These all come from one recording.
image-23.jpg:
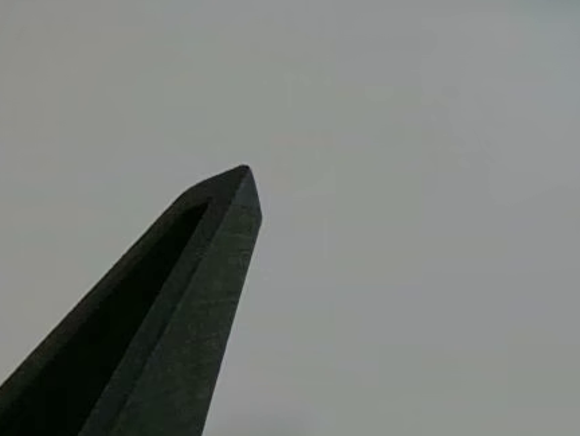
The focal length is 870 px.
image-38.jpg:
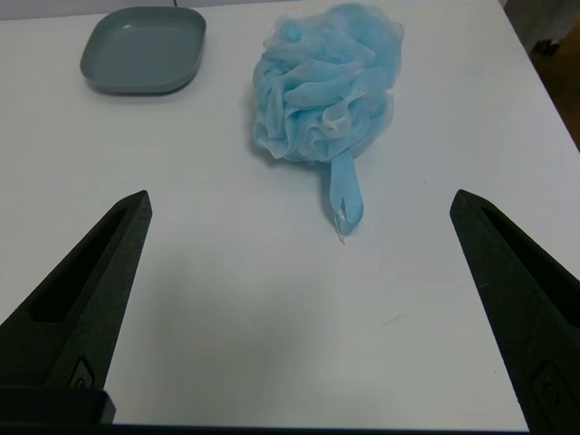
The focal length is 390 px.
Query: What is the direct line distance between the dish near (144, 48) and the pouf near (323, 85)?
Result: They're about 0.264 m apart.
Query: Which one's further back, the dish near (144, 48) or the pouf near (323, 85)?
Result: Farther: the dish
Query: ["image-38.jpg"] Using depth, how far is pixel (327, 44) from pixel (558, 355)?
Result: It's about 0.290 m.
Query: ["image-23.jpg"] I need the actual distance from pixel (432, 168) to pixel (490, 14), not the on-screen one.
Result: My estimate is 0.101 m.
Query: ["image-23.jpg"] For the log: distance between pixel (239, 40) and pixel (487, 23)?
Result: I get 0.102 m.
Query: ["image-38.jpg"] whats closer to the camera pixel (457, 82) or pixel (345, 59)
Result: Closer: pixel (345, 59)
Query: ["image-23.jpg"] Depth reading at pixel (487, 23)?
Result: Looks like 0.351 m.
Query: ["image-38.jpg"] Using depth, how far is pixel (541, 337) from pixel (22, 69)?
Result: About 0.544 m apart.
